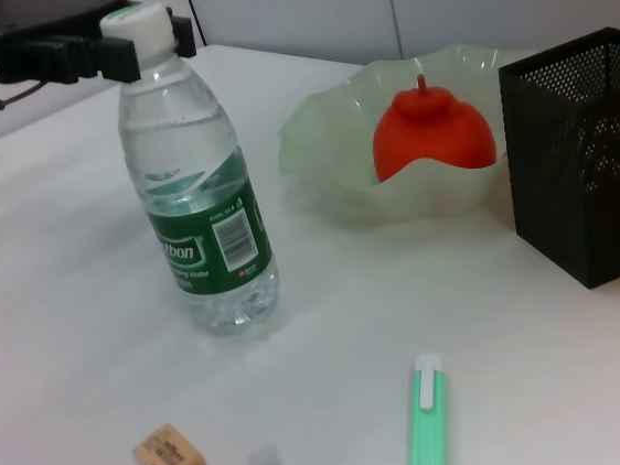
Quick one: the surface at x=412, y=77 nearer the lens than the surface at x=498, y=164?
A: No
B: Yes
-> A
From the surface at x=32, y=365, how far is the surface at x=498, y=164?
A: 8.2cm
B: 12.8cm
C: 31.7cm
D: 20.2cm
-> C
What's the length of the vector from the surface at x=412, y=77 to the surface at x=384, y=6?
A: 61.8cm
B: 29.0cm
C: 19.8cm
D: 42.3cm
-> C
How much distance lies between the surface at x=319, y=153 and the surface at x=393, y=346, point to point?
A: 33.4cm
B: 55.2cm
C: 91.2cm
D: 20.2cm
-> D
Give me the range from the camera to the surface at x=384, y=6.
A: 72.5cm
B: 118.9cm
C: 44.2cm
-> A
How far back from the lens is the surface at x=393, y=346?
A: 25.3cm
B: 35.7cm
C: 50.4cm
-> B
